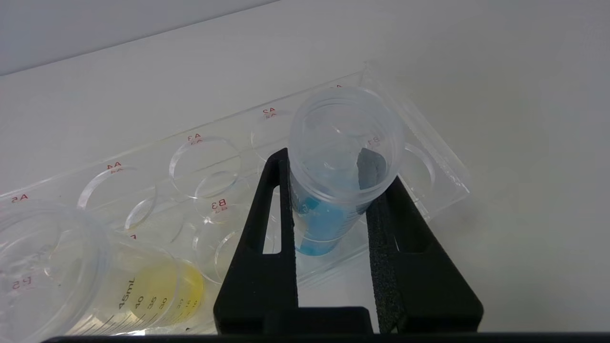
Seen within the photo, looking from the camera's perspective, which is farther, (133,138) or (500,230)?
(133,138)

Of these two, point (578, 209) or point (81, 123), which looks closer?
point (578, 209)

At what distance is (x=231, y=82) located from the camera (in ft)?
0.856

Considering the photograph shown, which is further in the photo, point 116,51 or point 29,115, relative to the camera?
point 116,51

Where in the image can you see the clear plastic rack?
[429, 157]

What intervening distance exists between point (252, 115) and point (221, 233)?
0.097m

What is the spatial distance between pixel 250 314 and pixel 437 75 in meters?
0.271

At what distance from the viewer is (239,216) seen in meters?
0.201

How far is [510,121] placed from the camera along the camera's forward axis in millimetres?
248

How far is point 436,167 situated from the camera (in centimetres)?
22.4

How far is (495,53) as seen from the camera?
0.946ft

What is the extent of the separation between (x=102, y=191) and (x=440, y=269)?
21.7cm

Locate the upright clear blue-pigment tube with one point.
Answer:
(333,190)

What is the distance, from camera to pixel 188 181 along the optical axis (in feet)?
0.699

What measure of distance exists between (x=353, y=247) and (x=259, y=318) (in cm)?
13.7

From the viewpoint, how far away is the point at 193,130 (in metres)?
0.235

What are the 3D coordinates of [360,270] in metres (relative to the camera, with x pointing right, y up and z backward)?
(0.036, -0.062, -0.187)

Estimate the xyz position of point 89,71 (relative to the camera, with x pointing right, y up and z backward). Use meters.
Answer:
(-0.184, 0.085, -0.263)

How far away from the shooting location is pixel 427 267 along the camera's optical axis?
7.3cm
